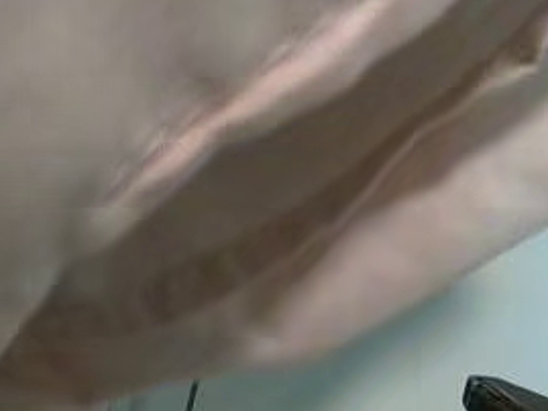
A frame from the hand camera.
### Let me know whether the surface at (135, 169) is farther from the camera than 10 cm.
Nope

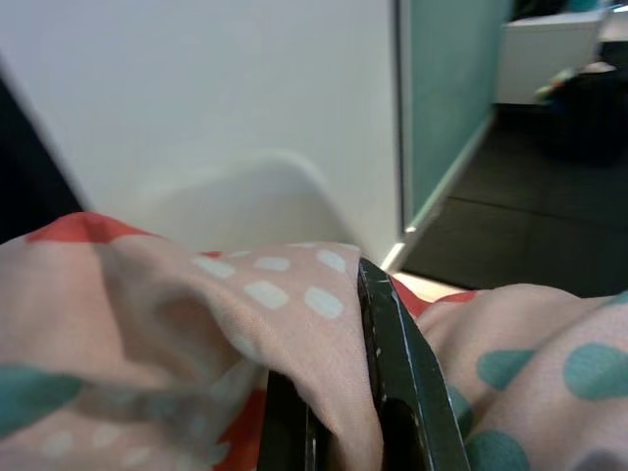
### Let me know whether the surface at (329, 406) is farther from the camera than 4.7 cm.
Yep

